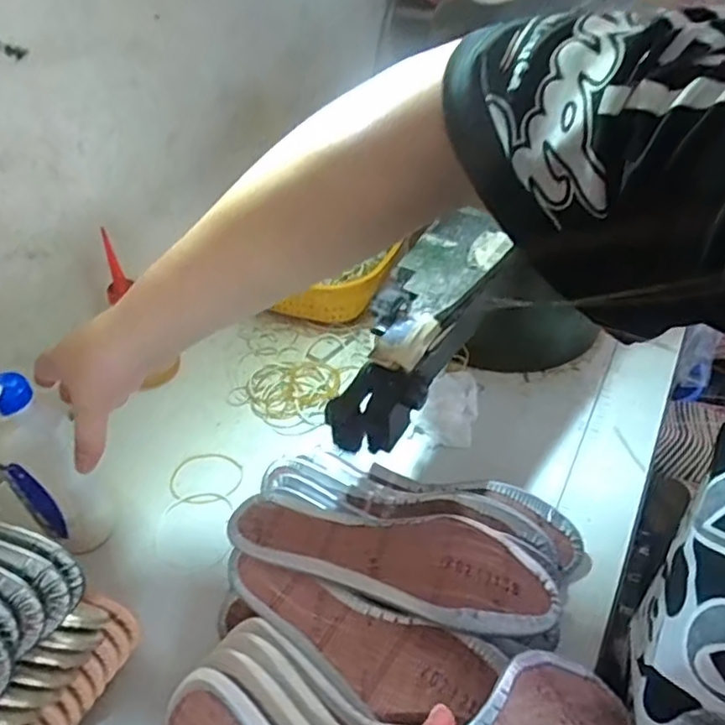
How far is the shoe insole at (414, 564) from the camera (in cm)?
43.3
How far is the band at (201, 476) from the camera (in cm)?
57.6
